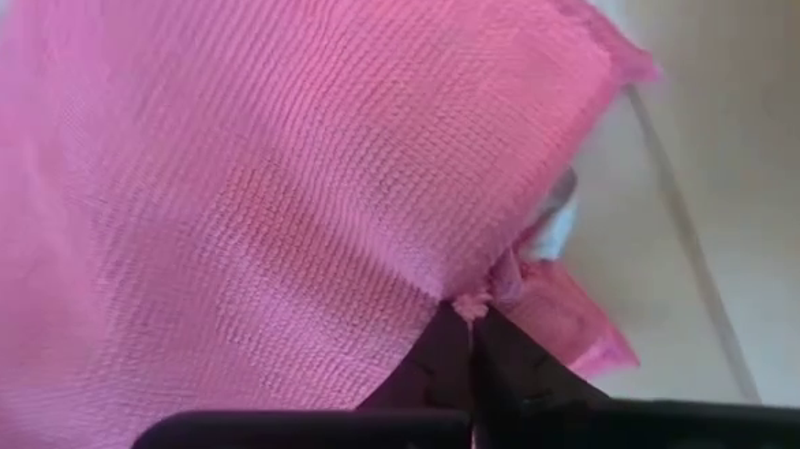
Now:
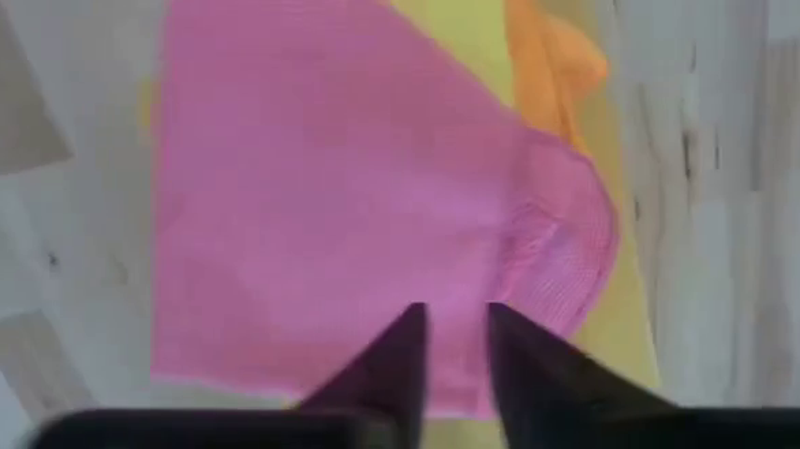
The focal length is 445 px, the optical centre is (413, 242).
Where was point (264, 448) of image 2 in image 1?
on the gripper
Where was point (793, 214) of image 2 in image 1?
out of view
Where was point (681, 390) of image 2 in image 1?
out of view
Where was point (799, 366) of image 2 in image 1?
out of view
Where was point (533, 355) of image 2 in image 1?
on the gripper
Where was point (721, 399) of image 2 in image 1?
out of view
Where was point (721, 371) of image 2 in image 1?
out of view
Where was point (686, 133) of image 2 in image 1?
out of view
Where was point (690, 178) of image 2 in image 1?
out of view
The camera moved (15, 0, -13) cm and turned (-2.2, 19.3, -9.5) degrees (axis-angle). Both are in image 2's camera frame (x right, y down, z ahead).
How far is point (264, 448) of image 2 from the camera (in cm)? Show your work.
Same point in image 1: it moves with the camera, so can't triangulate
Estimated depth ≈ 3.5 cm
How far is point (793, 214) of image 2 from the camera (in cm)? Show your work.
Same point in image 1: out of view, so can't triangulate
Estimated depth ≈ 29.7 cm
